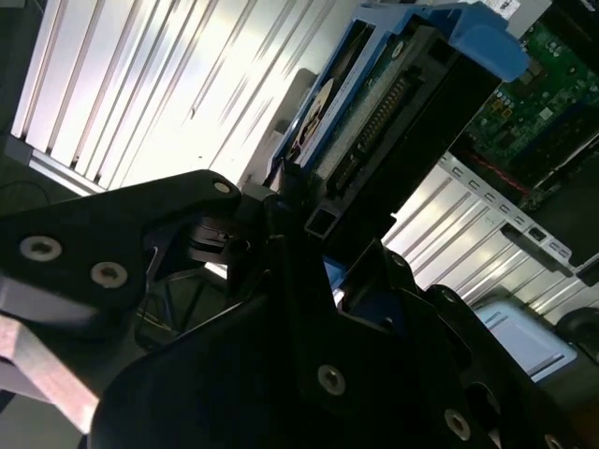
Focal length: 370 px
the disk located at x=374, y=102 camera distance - 11.7 cm
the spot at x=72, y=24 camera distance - 47.7 cm
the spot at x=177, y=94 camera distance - 51.3 cm
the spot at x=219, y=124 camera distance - 53.0 cm
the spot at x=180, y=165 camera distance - 56.5 cm
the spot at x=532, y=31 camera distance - 42.9 cm
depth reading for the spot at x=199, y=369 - 6.5 cm
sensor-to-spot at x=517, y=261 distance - 60.5 cm
